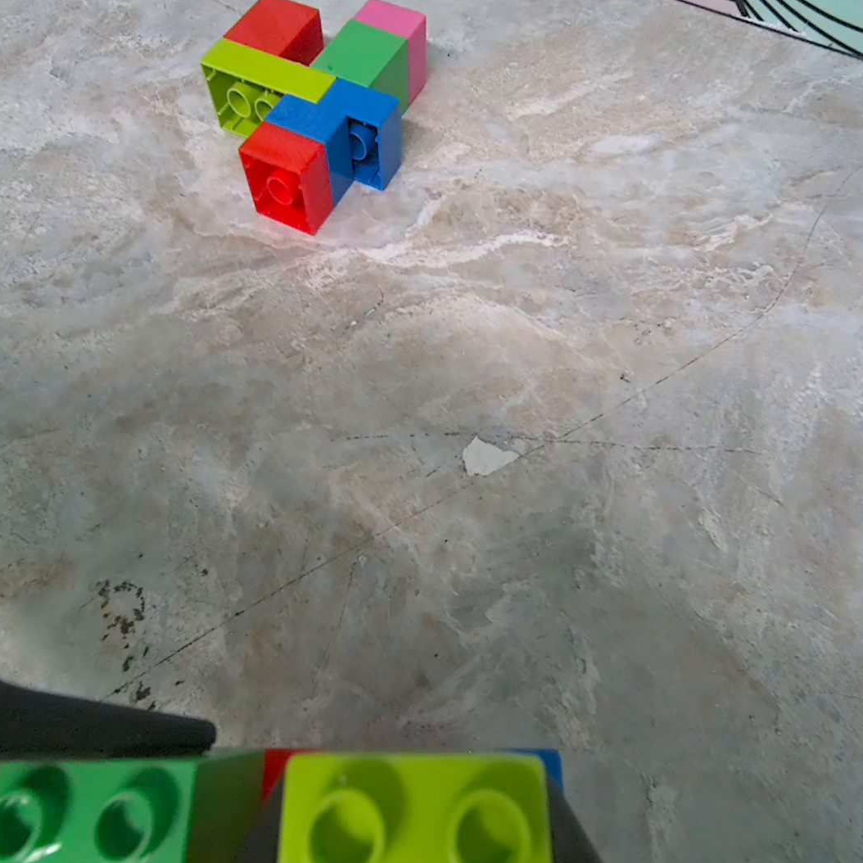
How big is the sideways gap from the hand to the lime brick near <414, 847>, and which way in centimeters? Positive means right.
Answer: 0.1
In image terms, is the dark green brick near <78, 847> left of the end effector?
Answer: yes
